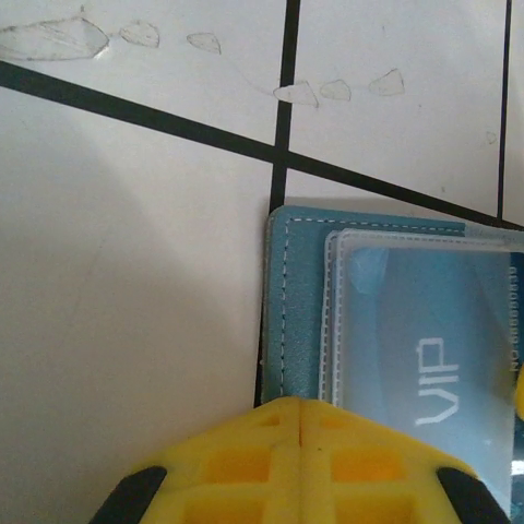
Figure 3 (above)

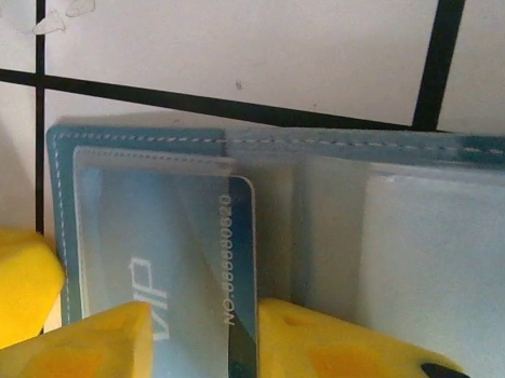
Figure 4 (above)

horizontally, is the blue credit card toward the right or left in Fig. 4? left
